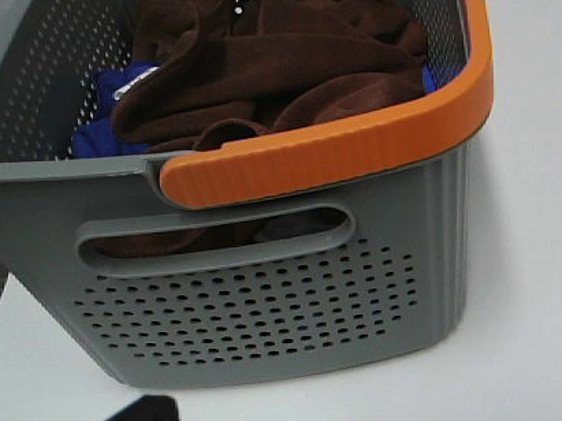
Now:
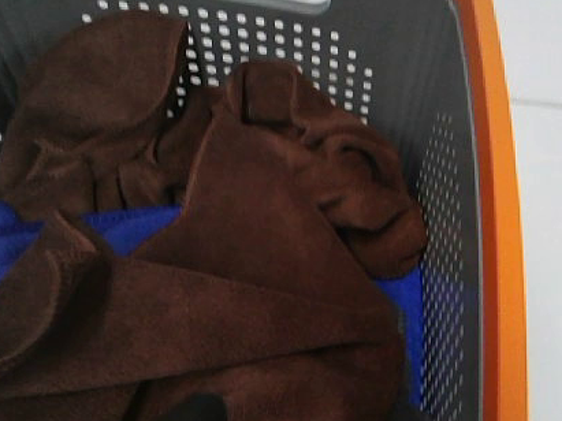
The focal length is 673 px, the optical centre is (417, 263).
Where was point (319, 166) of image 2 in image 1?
[340, 5]
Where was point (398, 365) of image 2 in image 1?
[419, 78]
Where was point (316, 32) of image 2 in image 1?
out of view
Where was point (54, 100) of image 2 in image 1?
[161, 5]
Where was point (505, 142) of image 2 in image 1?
out of view
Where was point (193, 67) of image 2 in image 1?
out of view
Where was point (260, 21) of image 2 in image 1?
out of view
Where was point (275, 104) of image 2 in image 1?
out of view
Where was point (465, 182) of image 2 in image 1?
out of view
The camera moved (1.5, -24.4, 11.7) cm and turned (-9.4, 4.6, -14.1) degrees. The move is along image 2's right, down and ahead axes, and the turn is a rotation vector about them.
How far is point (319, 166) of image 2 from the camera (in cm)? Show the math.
In image 1: (340, 5)
Lens distortion: small
Without the rotation = (340, 5) rotated by (9.4, -4.6, 14.1) degrees = (362, -153)
Disparity in y = -153 - 166 = -319 px
Pixels from centre = -153 - 263 = -416 px
Depth = (focal length * move down - pixels from centre * move ahead) / disparity = (673 * (-24.4) - (-416) * 11.7) / (-319) = (-16421.2 - (-4867.2)) / (-319) = -11554 / (-319) = 36.2 cm
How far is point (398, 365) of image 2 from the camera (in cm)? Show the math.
In image 1: (419, 78)
Lens distortion: small
Without the rotation = (419, 78) rotated by (9.4, -4.6, 14.1) degrees = (426, -47)
Disparity in y = -47 - 365 = -412 px
Pixels from centre = -47 - 263 = -310 px
Depth = (focal length * move down - pixels from centre * move ahead) / disparity = (673 * (-24.4) - (-310) * 11.7) / (-412) = (-16421.2 - (-3627)) / (-412) = -12794.2 / (-412) = 31.1 cm
